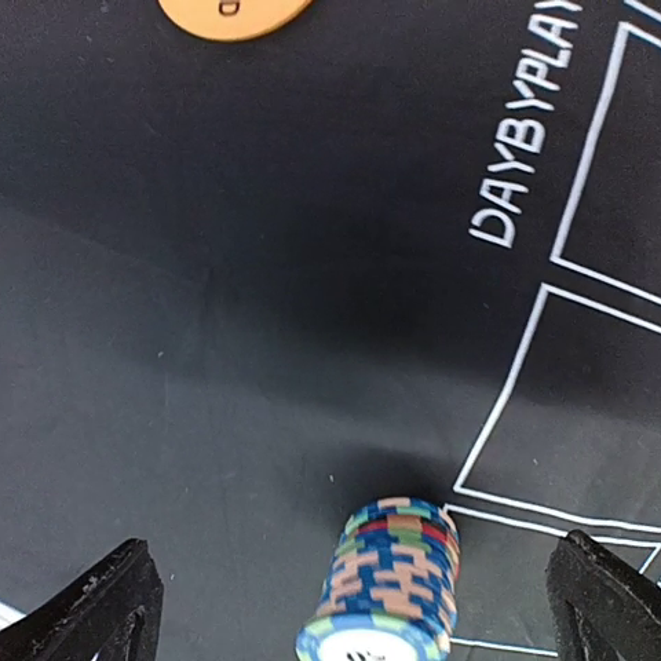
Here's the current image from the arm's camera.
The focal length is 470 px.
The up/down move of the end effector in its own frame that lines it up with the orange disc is 117 millimetres up.
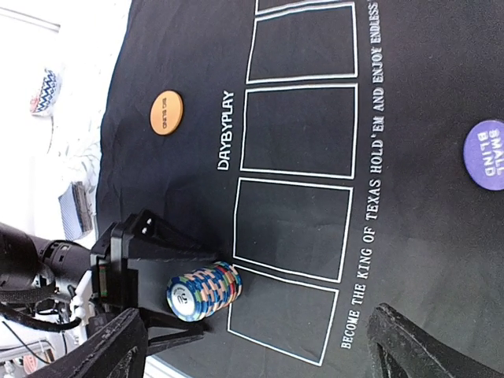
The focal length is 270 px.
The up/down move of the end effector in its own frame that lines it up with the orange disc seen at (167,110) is 47 millimetres up.
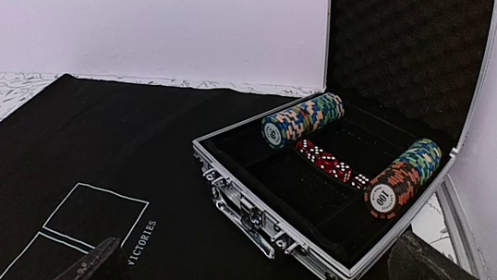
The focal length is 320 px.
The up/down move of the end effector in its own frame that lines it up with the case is 40 millimetres up.
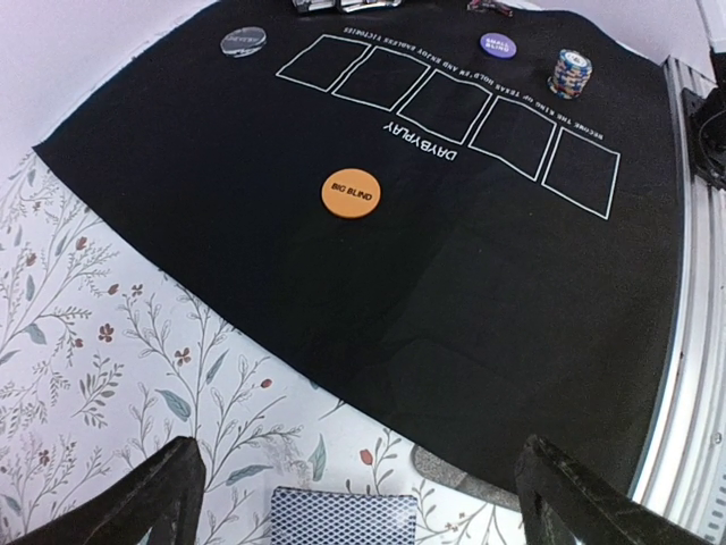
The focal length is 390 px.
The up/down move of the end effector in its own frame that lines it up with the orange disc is 8 millimetres up.
